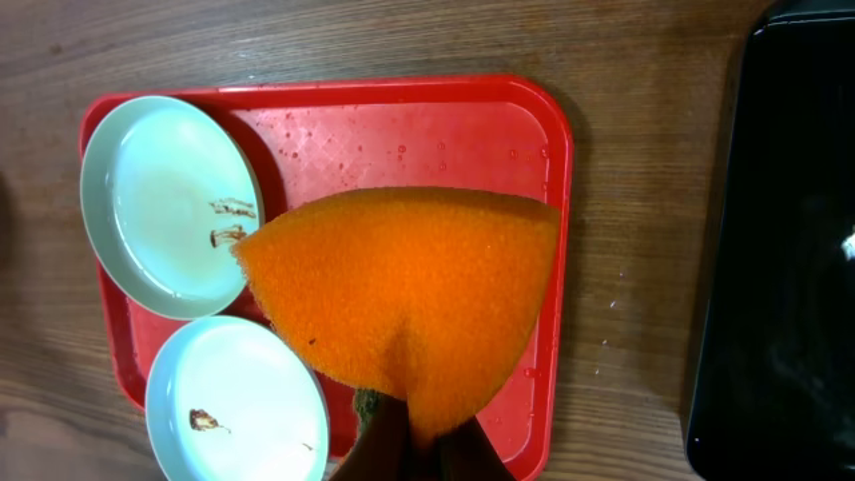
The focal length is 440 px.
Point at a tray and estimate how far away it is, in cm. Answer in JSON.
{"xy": [470, 132], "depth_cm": 29.0}
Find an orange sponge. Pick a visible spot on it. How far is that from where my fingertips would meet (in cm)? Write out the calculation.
Where the fingertips would meet: pixel (422, 398), depth: about 9.5 cm
Orange sponge: pixel (398, 273), depth: about 7.7 cm
Forward = object depth - fingertip depth = 7.7 - 9.5 = -1.8 cm
Right of the fingertips: about -0.4 cm
Down from the fingertips: about -2.9 cm
Straight-line distance = sqrt(forward^2 + right^2 + down^2) = sqrt((-1.8)^2 + (-0.4)^2 + (-2.9)^2) = 3.4 cm
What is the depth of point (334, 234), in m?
0.080
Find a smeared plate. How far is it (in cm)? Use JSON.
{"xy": [170, 198], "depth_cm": 37.0}
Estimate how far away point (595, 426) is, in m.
0.307
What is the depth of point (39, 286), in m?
0.445
